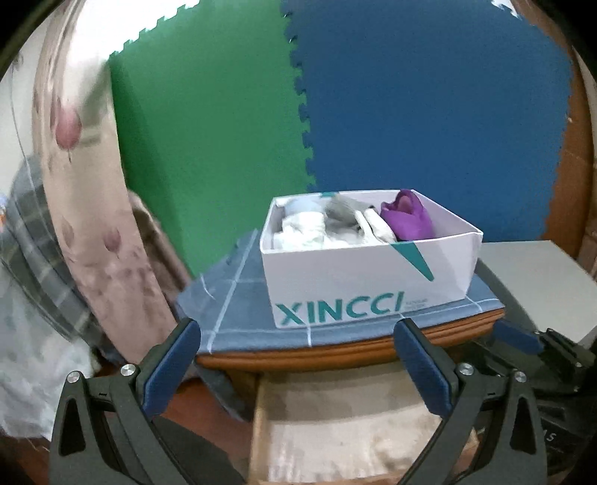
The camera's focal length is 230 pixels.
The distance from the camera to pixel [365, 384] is 41 cm.
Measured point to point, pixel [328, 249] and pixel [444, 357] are 17 cm apart.
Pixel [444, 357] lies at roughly 7 cm from the camera.
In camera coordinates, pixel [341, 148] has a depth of 54 cm.
